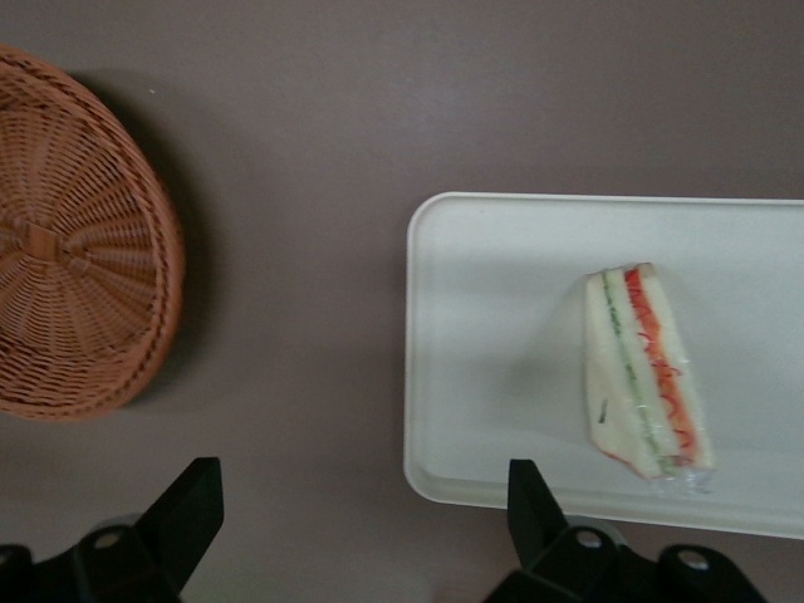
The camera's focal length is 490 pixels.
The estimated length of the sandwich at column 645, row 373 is 147 millimetres.
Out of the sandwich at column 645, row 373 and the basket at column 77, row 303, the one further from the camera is the basket.
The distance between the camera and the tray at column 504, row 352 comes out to 392 millimetres.
